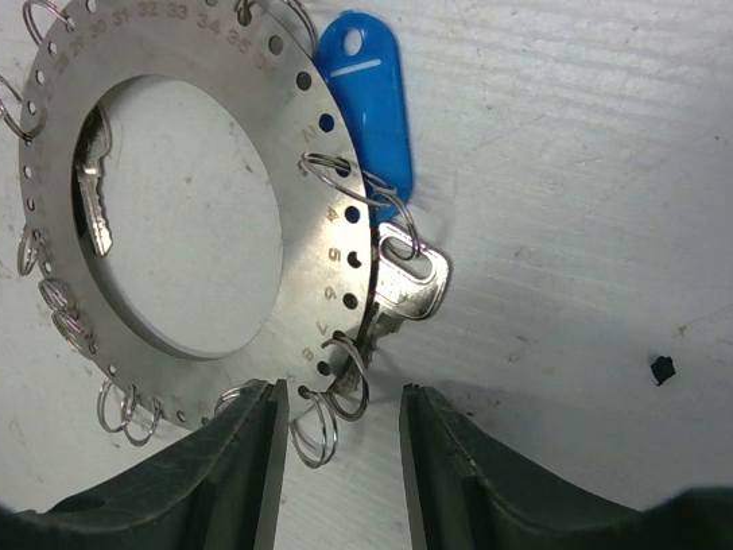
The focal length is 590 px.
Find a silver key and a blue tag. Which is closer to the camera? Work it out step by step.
Silver key: at (99, 134), depth: about 19.0 cm
Blue tag: at (364, 73), depth: about 13.8 cm
Comparison: 13.8 < 19.0
Closer: blue tag
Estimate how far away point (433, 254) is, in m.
0.143
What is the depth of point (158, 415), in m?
0.211
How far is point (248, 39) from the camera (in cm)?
15.0
